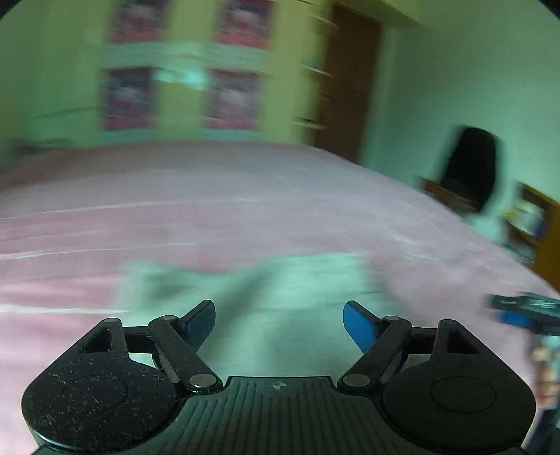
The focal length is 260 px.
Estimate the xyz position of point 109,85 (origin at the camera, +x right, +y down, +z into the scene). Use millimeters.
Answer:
(-1067, -980, 1182)

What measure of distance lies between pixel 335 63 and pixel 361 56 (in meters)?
0.35

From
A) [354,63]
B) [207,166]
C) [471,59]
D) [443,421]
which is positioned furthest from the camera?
[354,63]

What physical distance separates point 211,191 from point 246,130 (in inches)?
49.38

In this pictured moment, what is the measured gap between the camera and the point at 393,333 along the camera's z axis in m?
0.09

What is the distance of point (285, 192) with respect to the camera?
0.81 m

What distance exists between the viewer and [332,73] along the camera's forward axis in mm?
2162

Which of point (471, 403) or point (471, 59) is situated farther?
point (471, 59)

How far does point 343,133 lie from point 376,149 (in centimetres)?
46.2

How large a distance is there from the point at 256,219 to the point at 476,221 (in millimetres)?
2177

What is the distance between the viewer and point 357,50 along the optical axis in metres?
2.09

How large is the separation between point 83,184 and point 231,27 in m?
1.42

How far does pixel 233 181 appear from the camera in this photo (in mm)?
831

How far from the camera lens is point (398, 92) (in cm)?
228.3

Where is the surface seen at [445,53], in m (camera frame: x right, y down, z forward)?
(1.550, -1.773, 1.634)

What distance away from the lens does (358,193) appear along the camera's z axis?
843 millimetres

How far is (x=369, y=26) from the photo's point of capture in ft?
6.36

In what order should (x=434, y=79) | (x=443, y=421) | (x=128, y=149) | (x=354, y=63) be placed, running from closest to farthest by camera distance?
1. (x=443, y=421)
2. (x=128, y=149)
3. (x=434, y=79)
4. (x=354, y=63)

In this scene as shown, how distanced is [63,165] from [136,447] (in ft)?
4.32

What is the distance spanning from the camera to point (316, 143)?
2517mm

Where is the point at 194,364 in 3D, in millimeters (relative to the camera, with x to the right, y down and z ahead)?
(-25, 35, 69)

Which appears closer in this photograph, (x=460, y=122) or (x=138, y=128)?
(x=138, y=128)

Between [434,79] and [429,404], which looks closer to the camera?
[429,404]
